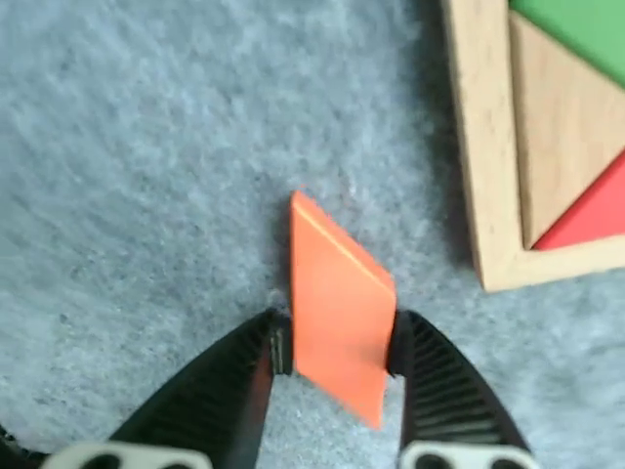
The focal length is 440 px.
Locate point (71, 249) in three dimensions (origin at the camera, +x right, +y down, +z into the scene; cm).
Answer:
(-6.3, 0.4, 11.1)

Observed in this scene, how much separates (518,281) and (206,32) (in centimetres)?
8.4

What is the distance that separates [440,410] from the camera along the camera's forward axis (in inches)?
3.34

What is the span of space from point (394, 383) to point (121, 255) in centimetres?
8.3

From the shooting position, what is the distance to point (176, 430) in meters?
0.08

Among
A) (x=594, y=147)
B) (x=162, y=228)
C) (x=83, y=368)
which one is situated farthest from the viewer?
(x=83, y=368)

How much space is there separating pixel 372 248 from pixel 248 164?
0.116ft

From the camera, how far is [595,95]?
79 mm

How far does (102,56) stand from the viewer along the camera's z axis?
0.09 meters

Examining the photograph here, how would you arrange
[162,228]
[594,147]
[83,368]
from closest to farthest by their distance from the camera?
[594,147], [162,228], [83,368]

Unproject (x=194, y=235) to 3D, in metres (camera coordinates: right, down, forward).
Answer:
(-0.031, 0.000, 0.107)

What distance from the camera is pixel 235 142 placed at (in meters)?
0.10

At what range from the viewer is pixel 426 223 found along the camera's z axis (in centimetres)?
10.3

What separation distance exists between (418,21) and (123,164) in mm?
69

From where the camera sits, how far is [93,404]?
139mm

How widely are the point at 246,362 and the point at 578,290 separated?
0.08 meters

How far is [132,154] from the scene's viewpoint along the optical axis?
9.8 cm

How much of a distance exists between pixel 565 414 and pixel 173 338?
118mm

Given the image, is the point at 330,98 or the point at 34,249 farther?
the point at 34,249

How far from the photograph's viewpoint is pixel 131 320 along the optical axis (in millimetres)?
122

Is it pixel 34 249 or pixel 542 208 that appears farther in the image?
pixel 34 249

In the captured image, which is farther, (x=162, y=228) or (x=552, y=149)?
(x=162, y=228)

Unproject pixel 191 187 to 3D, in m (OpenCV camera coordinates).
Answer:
(-0.030, -0.011, 0.101)
